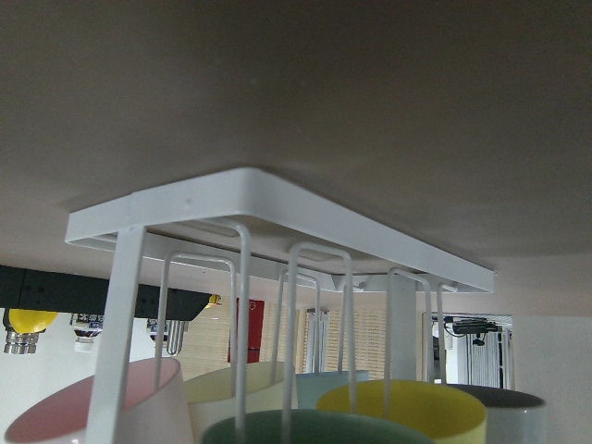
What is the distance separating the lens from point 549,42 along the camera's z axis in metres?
0.066

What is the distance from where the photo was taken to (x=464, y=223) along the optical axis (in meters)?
0.173

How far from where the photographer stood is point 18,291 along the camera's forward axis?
0.490 meters

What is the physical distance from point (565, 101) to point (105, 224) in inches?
6.32

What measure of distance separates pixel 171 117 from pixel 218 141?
0.015m

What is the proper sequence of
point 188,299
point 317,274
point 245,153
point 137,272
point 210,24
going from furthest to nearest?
1. point 188,299
2. point 317,274
3. point 137,272
4. point 245,153
5. point 210,24

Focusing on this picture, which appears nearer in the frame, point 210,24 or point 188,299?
point 210,24

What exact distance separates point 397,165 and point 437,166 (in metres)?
0.011

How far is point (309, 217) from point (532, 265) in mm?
177

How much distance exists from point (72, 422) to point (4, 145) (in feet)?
0.403

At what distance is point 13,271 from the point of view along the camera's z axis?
0.487 m

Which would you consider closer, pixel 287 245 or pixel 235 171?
pixel 235 171

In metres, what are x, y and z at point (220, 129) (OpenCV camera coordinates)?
(-0.018, -0.023, 0.104)

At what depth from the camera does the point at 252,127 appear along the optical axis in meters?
0.103

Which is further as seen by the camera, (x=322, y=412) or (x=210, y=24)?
(x=322, y=412)

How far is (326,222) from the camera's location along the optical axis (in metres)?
0.151

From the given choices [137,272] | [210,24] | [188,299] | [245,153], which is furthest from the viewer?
[188,299]

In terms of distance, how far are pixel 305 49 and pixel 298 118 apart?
0.99 inches

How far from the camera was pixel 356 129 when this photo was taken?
100 millimetres

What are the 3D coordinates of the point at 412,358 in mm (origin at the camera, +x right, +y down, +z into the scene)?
(85, 99, 317)

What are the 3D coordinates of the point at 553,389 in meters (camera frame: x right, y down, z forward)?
(0.673, 0.433, 1.120)

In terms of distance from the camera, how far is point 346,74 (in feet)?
0.259

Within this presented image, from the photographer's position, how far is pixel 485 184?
0.424 feet
